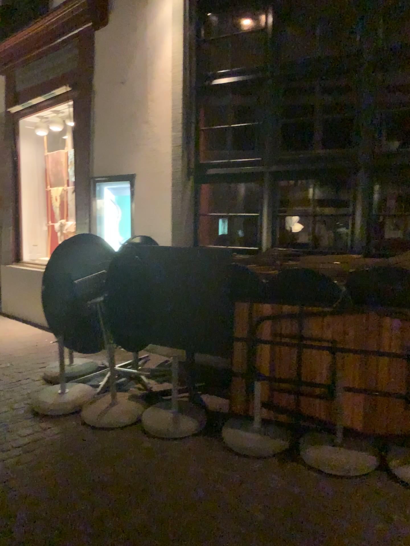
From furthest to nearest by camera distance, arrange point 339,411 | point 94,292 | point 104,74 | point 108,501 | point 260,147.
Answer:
point 104,74 > point 260,147 > point 94,292 > point 339,411 > point 108,501

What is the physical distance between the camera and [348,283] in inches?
113

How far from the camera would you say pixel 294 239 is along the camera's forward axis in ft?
13.4

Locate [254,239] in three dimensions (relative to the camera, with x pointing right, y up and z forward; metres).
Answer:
(0.47, 0.26, 4.24)

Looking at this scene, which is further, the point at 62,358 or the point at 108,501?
the point at 62,358

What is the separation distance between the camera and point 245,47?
4090 millimetres

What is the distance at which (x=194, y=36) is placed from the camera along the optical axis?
4.23 meters

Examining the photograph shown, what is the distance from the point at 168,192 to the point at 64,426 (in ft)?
7.40

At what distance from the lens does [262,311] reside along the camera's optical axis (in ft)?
9.81

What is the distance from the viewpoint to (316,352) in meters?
2.85

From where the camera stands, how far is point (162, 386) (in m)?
3.61

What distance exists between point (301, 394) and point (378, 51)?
2.73 m

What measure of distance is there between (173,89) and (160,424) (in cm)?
295

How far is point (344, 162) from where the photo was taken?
12.4 ft

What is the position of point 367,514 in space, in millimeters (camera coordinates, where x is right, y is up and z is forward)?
(781, -1183, 2178)

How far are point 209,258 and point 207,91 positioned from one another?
1902 millimetres

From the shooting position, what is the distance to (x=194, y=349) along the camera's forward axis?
11.3 ft

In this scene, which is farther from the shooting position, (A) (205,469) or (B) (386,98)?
(B) (386,98)

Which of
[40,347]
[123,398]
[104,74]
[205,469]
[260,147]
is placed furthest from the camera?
[104,74]

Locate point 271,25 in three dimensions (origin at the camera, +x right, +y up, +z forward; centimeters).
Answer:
(59, 211, 398)

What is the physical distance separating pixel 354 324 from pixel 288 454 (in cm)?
87

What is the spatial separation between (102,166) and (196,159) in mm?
1137

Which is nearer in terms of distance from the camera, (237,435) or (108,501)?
(108,501)
